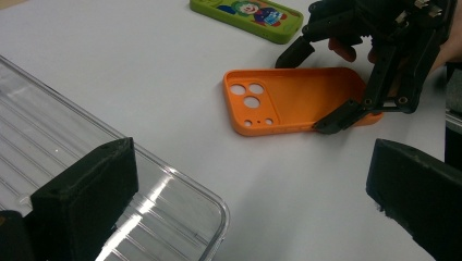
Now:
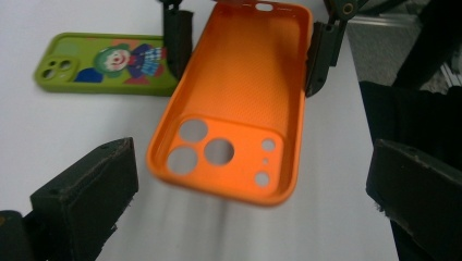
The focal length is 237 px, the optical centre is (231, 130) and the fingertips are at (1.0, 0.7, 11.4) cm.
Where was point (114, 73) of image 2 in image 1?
[244, 14]
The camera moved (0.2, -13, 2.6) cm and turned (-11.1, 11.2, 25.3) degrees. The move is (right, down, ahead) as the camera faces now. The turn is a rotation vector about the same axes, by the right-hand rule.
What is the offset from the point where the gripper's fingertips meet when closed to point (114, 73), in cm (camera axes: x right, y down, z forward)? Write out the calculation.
In image 1: (244, 14)
Lens distortion: small
With the camera's turn undone = (244, 14) rotated by (11.1, -11.2, -25.3) degrees = (127, -36)
Disparity in y = -36 - 73 = -109 px
Pixels from centre = -36 - 130 = -166 px
Depth = (focal length * move down - pixels from centre * move ahead) / disparity = (237 * (-13) - (-166) * 2.6) / (-109) = (-3081 - (-431.6)) / (-109) = -2649.4 / (-109) = 24.3 cm
Right of the camera = (x - centre x) * depth / focal length = (114 - 231) * 24.3 / 237 = -12.0 cm
Down from the camera = (y - centre y) * depth / focal length = (73 - 130) * 24.3 / 237 = -5.8 cm
From the fingertips = (right, down, depth) - fingertips = (-12.0, -5.8, 24.3) - (1.0, 0.7, 11.4) = (-13.0, -6.5, 12.9) cm
Would the fingertips close on that exact spot? no
